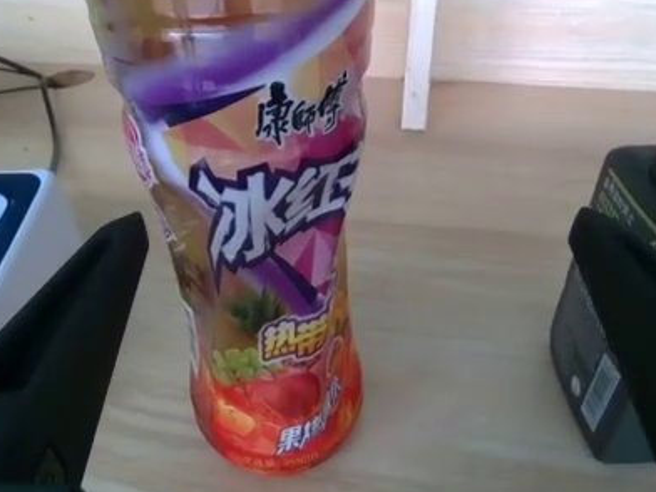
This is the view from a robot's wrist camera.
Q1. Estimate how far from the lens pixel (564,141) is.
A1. 361 mm

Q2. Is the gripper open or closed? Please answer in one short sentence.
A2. The gripper is open.

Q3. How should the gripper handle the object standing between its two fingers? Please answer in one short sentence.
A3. It should close evenly around the middle of the object and grip it gently, so that the plastic is not crushed.

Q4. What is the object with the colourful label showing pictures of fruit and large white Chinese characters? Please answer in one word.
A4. Bottle

